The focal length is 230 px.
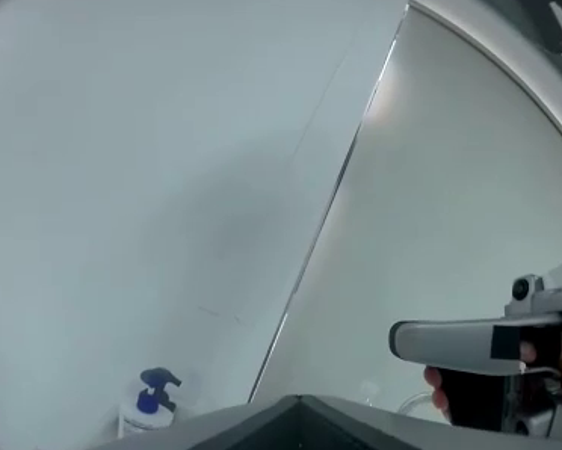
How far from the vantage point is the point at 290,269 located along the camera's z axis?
0.409 m

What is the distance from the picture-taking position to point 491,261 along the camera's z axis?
1.990ft

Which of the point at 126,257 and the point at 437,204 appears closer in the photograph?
the point at 126,257

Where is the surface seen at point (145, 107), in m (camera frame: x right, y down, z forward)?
(-0.302, -0.276, 0.481)

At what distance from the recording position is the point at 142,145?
459 millimetres

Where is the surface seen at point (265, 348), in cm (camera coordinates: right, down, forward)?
(-3.3, 22.4, 37.7)

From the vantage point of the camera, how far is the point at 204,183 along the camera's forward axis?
1.447 ft

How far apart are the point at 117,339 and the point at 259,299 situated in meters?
0.311

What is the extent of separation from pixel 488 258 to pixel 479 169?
328 mm

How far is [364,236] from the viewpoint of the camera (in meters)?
0.624

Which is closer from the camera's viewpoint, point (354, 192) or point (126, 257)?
point (126, 257)

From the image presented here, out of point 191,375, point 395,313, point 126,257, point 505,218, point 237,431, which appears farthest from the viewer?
point 505,218

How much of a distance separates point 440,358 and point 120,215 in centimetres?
54.1

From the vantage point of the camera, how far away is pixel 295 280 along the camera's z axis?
1.324 ft

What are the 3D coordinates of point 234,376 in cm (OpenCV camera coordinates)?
(-9.4, 28.1, 36.5)

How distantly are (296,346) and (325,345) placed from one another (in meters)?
0.081

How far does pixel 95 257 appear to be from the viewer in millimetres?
411

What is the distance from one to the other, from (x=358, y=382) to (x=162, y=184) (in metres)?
0.706

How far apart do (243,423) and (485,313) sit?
90.3 cm

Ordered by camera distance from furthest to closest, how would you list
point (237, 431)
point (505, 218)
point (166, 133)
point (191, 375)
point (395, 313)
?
point (505, 218) → point (395, 313) → point (166, 133) → point (191, 375) → point (237, 431)

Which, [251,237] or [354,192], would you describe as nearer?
[251,237]

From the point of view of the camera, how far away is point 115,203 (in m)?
0.434

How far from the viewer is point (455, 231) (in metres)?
0.627
